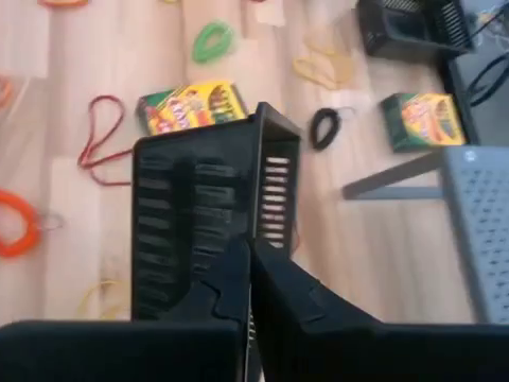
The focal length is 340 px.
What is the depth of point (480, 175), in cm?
27.8
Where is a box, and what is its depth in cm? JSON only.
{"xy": [420, 115], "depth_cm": 43.3}
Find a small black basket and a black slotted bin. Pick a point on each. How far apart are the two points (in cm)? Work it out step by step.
Small black basket: at (418, 42), depth ≈ 44.2 cm
Black slotted bin: at (215, 171), depth ≈ 12.7 cm
Gap across the image ≈ 31.9 cm
Depth gap = 44.2 − 12.7 = 31.5 cm
Straight-line distance = √(gap across the image² + depth gap²) = √(31.9² + 31.5²) = 44.8 cm
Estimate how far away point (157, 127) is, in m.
0.317
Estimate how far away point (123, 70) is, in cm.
35.1
